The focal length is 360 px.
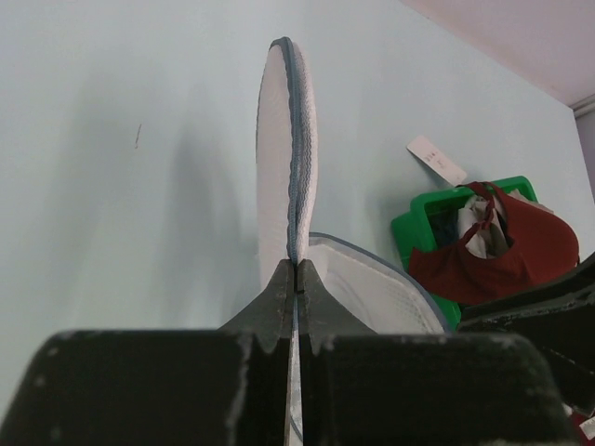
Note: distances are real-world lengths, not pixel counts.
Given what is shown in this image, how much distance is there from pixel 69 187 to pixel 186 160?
100mm

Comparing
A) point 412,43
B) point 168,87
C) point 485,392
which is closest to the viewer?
point 485,392

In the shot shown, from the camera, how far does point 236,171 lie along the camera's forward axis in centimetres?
36.7

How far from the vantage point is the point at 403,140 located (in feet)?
1.64

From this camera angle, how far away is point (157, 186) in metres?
0.33

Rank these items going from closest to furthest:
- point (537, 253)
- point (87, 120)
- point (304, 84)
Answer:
point (304, 84), point (87, 120), point (537, 253)

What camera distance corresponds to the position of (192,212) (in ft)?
1.10

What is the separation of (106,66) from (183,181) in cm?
12.7

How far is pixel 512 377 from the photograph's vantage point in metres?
0.03

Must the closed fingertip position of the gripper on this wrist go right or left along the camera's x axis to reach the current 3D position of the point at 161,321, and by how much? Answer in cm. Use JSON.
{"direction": "left", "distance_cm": 11.3}

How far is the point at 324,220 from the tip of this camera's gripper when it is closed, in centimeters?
25.5

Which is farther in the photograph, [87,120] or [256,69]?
[256,69]

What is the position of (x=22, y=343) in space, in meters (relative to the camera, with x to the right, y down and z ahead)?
(-0.195, 0.082, 0.252)

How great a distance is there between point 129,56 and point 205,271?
0.721 feet

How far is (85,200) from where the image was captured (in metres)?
0.29

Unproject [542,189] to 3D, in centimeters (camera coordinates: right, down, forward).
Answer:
(43.5, -6.6, 64.7)

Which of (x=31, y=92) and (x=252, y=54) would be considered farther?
(x=252, y=54)

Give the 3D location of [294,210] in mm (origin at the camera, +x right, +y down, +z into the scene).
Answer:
(-2, -6, 139)

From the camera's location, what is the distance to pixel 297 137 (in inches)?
5.44

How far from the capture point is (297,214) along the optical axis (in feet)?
0.46

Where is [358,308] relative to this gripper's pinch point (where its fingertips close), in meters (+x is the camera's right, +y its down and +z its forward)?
(0.048, 0.049, 0.142)

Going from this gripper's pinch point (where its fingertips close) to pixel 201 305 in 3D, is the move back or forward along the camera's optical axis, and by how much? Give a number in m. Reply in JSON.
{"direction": "forward", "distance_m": 0.167}

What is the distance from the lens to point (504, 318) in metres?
0.24

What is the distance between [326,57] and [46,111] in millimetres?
327

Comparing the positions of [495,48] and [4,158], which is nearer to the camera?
[4,158]

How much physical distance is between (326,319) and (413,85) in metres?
0.54

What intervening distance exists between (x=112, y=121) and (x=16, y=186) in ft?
0.30
